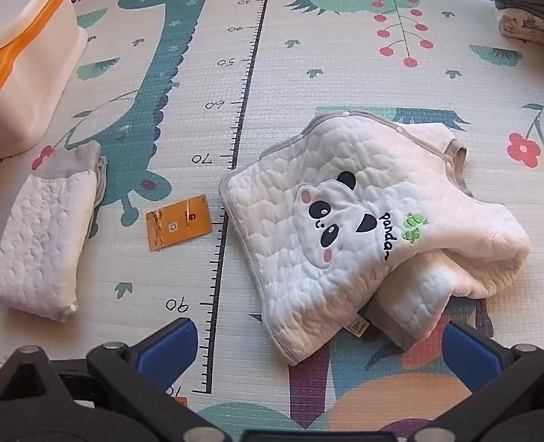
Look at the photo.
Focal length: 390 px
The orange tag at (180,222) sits 0.489 m from the camera.
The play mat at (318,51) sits 0.606 m from the camera.
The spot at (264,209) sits 0.455 m from the camera.
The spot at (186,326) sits 0.136 m from the camera.
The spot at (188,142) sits 0.548 m from the camera.
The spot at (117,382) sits 0.078 m from the camera.
